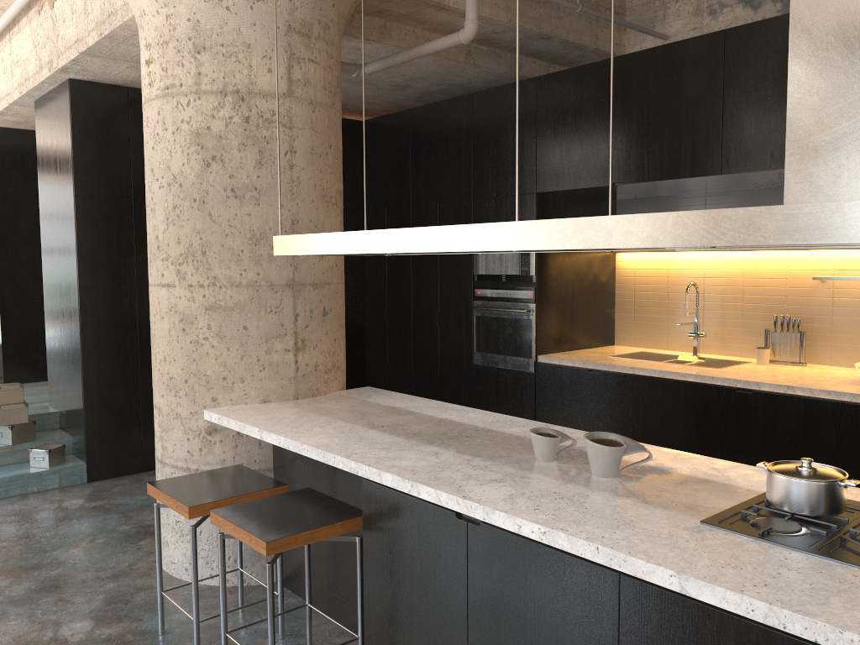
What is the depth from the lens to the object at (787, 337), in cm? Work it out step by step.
Opposite edges: (785, 315), (784, 364)
Actual size across the view ≈ 33.5 cm
Size in the image = √((785 − 784)² + (364 − 315)²) = 49 px
Focal length ≈ 740 px
Distance from the camera = focal length × actual size / size in the image = 740 × 33.5 / 49 = 505.9 cm
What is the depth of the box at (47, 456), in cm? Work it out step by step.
Opposite edges: (29, 456), (65, 456)
Actual size across the view ≈ 27.0 cm
Size in the image = 65 − 29 = 36 px
Distance from the camera = focal length × actual size / size in the image = 740 × 27.0 / 36 = 555.0 cm
